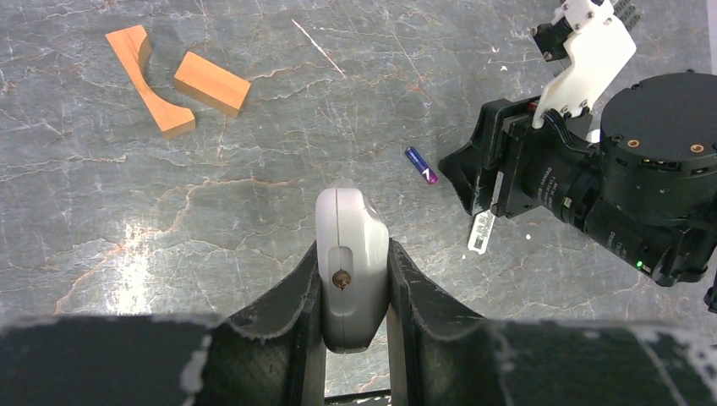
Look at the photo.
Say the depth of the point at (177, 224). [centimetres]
About 27.8cm.
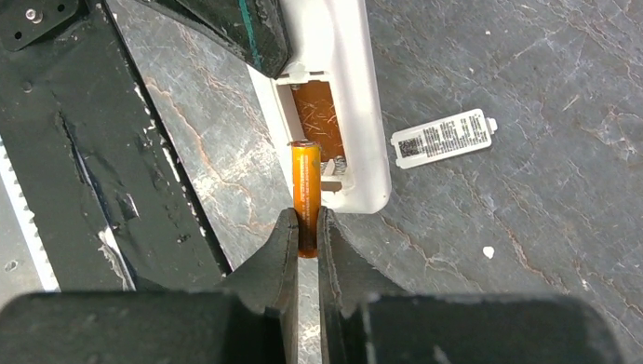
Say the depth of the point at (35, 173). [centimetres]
About 29.1cm.
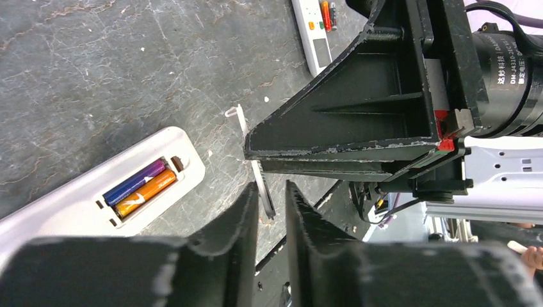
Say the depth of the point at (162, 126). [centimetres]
About 21.4cm.
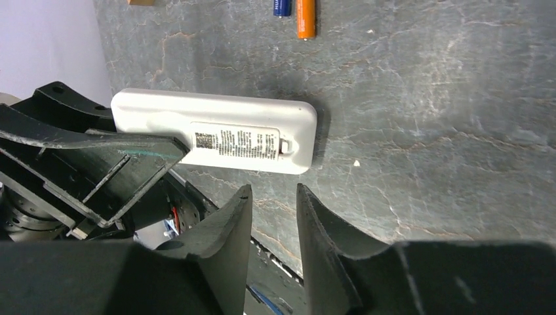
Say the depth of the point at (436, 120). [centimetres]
About 13.3cm.
